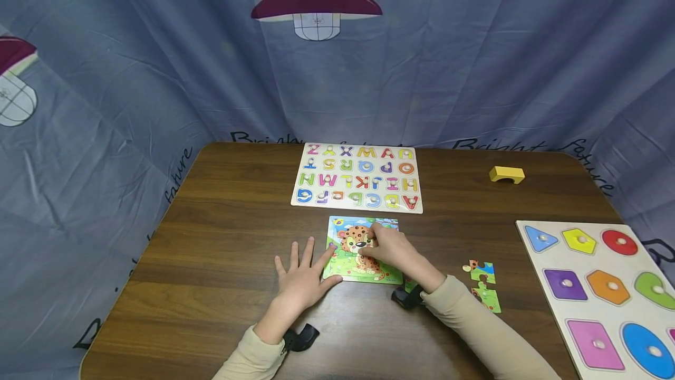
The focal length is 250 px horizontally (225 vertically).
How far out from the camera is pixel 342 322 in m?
0.425

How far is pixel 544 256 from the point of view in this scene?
482mm

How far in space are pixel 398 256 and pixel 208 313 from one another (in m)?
0.352

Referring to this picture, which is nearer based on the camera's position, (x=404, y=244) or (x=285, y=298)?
(x=285, y=298)

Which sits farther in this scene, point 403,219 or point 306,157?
point 306,157

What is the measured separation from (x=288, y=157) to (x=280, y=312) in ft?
1.393

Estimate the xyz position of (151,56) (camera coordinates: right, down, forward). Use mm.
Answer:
(-345, -283, 473)

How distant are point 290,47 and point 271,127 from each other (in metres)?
0.248

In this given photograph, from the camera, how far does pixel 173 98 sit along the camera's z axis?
0.565 metres

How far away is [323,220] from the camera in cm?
54.5

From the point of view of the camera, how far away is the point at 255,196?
23.27 inches

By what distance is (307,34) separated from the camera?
0.424 meters

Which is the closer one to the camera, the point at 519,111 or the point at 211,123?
the point at 519,111

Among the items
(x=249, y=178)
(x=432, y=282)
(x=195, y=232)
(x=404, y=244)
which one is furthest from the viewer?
(x=249, y=178)

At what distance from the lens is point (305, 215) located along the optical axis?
55.6 centimetres

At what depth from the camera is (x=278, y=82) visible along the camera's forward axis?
50.4 centimetres

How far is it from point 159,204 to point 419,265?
55.6cm

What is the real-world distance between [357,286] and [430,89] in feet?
1.517

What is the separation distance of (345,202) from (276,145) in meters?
0.280

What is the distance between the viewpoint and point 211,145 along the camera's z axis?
2.302 ft

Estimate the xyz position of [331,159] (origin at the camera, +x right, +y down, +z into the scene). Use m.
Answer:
(0.000, -0.088, 0.646)

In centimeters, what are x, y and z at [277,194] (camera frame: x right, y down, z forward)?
(-12.9, 1.2, 59.2)

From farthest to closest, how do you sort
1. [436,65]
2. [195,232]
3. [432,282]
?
[195,232] → [436,65] → [432,282]
